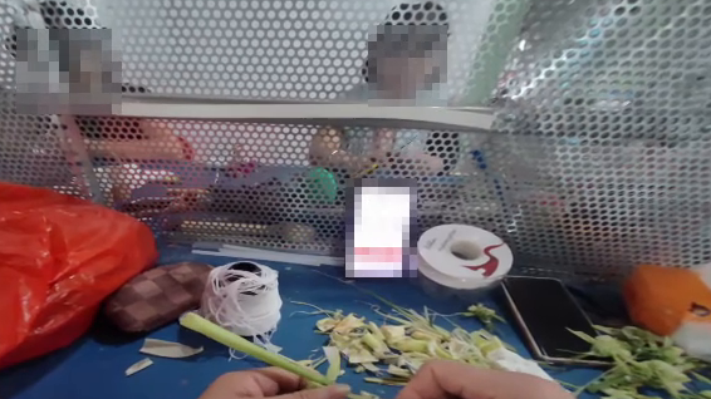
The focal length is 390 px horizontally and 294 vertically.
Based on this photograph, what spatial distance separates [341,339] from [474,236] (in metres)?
0.25

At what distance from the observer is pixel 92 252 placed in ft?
1.02

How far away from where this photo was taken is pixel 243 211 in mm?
618

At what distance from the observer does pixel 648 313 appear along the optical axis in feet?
1.54

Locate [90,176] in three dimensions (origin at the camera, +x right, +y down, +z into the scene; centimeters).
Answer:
(-34.7, -5.0, 49.4)

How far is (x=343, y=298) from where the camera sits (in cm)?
47.4

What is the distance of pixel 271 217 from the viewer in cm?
61.3

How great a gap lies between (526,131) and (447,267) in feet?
0.66

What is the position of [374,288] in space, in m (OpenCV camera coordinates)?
(0.028, 0.151, 0.506)

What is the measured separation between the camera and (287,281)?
509mm

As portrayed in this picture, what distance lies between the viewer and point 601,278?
59.9 cm

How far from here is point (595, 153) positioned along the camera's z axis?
1.684 feet

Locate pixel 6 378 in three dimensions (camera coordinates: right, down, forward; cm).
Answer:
(-31.8, 20.6, 26.1)

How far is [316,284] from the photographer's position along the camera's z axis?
1.658ft

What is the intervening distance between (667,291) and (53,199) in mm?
717

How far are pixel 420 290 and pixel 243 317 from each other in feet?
0.84
